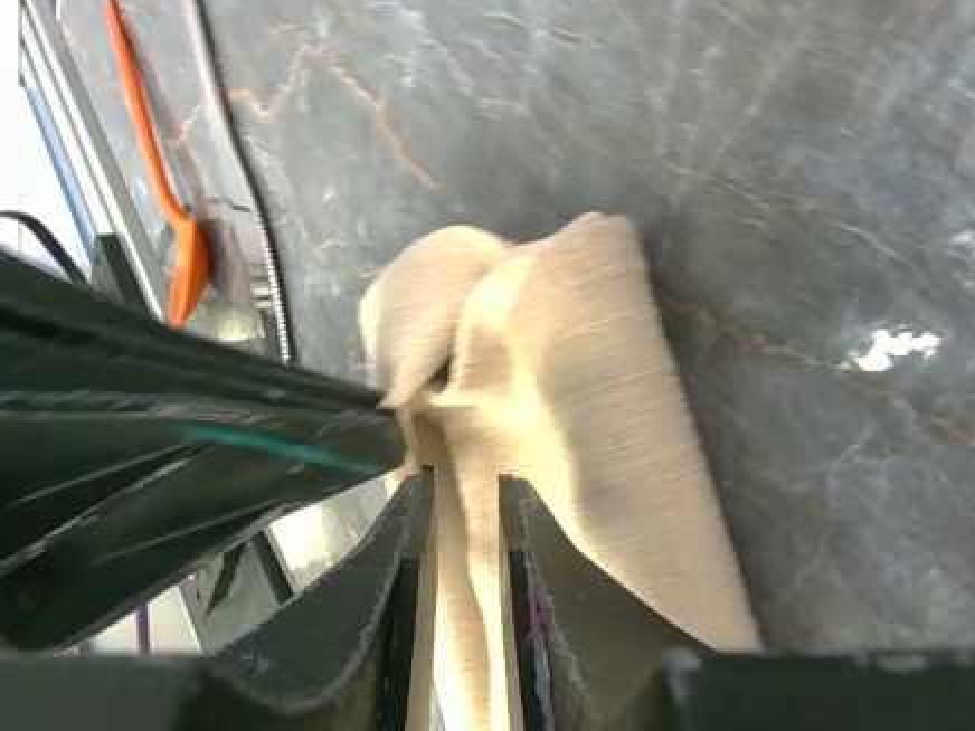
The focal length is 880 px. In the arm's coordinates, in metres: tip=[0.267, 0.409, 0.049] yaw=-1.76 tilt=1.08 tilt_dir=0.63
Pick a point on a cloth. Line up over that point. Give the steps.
Cloth: pixel (519, 361)
Where the gripper would land: (629, 454)
Offset right in the image ~ -0.001 m
Offset up in the image ~ 0.022 m
Image right, in the arm's axes = (cos(yaw), sin(yaw)) = (cos(-1.76), sin(-1.76)) = (-0.188, -0.982)
Image up, in the arm's axes = (-sin(yaw), cos(yaw)) = (0.982, -0.188)
Move = offset right * image right + offset up * image up = -0.001 * (-0.188, -0.982) + 0.022 * (0.982, -0.188) = (0.022, -0.003) m
Goal = tip + move = (0.267, 0.409) + (0.022, -0.003) = (0.289, 0.406) m
Length of the move = sqrt(0.022**2 + (-0.003)**2) = 0.022 m
Lined up already (within 0.02 m)? 0.022 >= 0.02, so no
